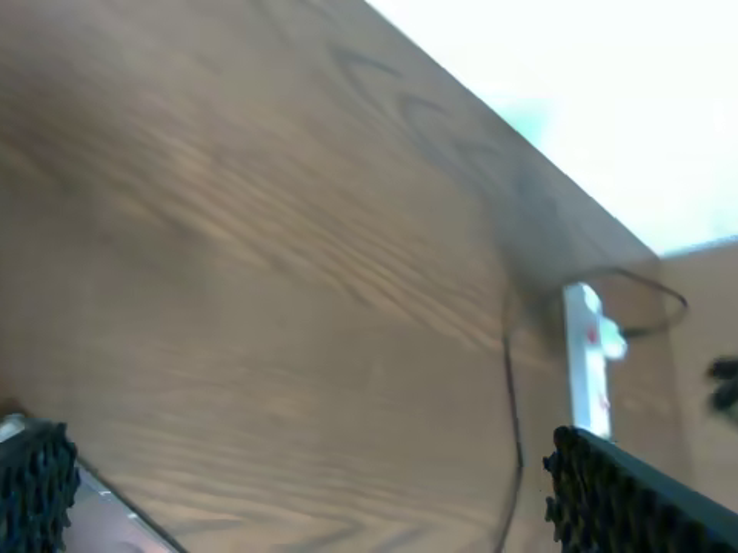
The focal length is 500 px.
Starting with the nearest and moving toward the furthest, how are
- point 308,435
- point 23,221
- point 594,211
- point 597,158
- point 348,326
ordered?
point 23,221 < point 308,435 < point 348,326 < point 597,158 < point 594,211

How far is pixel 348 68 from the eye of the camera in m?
0.511

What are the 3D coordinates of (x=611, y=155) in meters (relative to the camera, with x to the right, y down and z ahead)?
(0.375, -0.188, 0.812)

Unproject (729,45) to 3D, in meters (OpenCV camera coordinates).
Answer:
(0.415, -0.268, 0.613)

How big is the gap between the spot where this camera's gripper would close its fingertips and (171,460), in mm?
251

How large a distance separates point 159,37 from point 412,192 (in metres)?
0.288

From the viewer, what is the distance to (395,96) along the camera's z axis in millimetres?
560

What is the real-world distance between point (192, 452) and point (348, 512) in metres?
0.144

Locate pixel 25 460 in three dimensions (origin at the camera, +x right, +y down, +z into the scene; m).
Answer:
(-0.056, 0.030, 0.076)

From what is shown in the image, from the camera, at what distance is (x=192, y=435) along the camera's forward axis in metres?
0.317

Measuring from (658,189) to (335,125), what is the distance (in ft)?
2.180

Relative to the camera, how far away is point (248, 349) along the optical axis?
0.360 meters

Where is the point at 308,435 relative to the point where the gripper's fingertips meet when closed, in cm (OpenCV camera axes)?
(-3.8, 8.8, 28.7)

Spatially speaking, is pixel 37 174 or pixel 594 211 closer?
pixel 37 174

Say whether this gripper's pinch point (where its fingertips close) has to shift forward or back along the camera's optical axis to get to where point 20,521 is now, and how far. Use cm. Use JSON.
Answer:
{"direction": "back", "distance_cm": 1.8}

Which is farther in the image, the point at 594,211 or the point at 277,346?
the point at 594,211

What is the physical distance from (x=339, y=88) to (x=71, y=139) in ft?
0.885

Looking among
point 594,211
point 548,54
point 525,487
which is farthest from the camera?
point 594,211

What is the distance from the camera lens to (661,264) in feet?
3.557

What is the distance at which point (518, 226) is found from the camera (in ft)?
2.295

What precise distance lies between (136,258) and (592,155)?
729mm

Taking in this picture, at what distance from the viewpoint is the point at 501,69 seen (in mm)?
657

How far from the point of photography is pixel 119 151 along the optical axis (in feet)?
1.049

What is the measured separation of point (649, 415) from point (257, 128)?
32.02 inches

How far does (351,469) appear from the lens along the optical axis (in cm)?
40.4

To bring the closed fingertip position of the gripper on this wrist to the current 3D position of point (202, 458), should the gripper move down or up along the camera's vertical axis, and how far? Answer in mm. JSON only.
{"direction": "down", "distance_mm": 86}

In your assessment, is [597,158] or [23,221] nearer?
[23,221]
